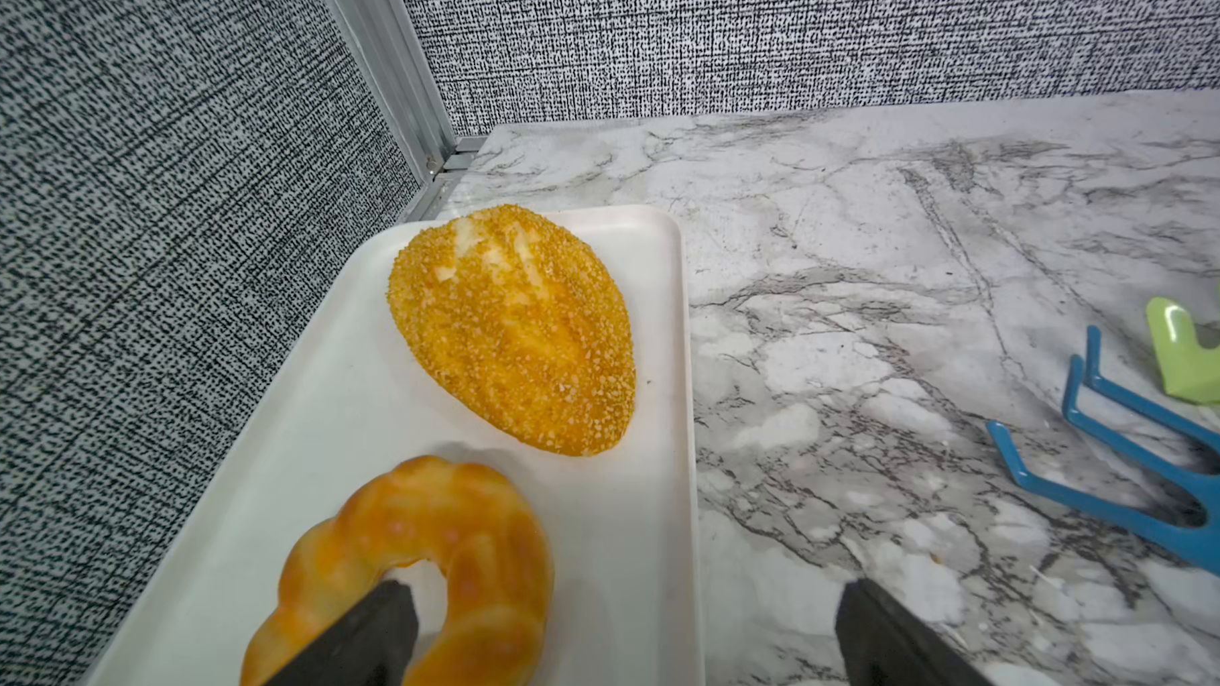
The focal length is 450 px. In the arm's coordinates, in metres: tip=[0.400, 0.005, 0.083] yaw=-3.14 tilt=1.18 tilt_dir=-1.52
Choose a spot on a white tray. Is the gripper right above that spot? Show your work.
White tray: pixel (348, 422)
Where the gripper would land: (641, 659)
Gap right in the picture: about -0.144 m
Gap up in the picture: about 0.095 m
Picture right, in the arm's axes = (cos(yaw), sin(yaw)) = (cos(-3.14), sin(-3.14)) = (-1.000, -0.002)
Picture up, in the arm's axes = (-sin(yaw), cos(yaw)) = (0.002, -1.000)
Move = gap right * picture right + gap up * picture up = -0.144 * (-1.000, -0.002) + 0.095 * (0.002, -1.000) = (0.144, -0.095) m
Goal = tip + move = (0.400, 0.005) + (0.144, -0.095) = (0.544, -0.090) m
Length of the move = sqrt(0.144^2 + (-0.095)^2) = 0.173 m
Lined up (within 0.02 m)? 0.173 >= 0.02, so no
